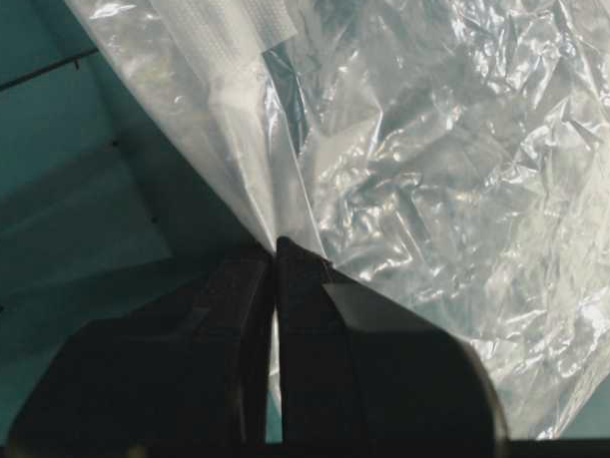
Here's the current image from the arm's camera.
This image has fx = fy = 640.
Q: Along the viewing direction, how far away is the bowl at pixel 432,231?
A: No bowl in view.
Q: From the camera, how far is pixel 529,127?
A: 7.9 inches.
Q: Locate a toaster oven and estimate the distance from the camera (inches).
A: Not in this picture.
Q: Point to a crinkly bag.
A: 414,142
